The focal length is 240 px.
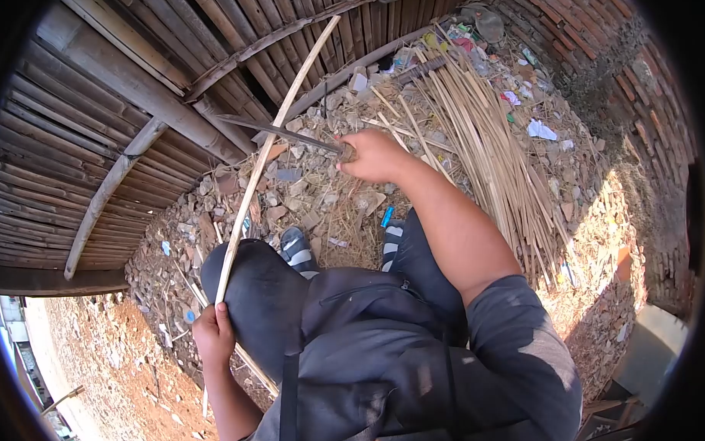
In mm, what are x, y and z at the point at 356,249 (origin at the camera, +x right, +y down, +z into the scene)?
(13, 90, 727)

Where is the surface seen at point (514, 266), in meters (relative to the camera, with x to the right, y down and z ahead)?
(0.230, 0.066, 0.272)

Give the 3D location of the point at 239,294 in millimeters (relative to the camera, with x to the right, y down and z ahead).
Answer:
(-193, 128, 358)

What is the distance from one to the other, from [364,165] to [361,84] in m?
0.61

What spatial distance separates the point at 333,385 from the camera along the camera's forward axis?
250 millimetres

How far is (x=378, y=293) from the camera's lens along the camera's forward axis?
0.36 meters

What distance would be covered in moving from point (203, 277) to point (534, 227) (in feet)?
3.25

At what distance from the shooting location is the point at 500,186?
0.71 meters

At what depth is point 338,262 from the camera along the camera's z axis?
2.355 feet

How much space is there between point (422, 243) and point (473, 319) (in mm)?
166

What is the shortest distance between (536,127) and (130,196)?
1.75 meters

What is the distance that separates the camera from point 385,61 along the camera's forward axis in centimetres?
84.4

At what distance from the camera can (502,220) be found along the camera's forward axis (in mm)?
710

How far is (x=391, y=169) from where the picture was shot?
0.34 metres

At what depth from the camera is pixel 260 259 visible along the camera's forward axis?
15.50 inches

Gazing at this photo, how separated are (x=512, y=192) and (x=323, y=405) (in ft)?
2.71

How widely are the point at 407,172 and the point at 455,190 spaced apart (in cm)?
7.4

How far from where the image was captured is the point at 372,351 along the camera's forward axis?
11.68 inches
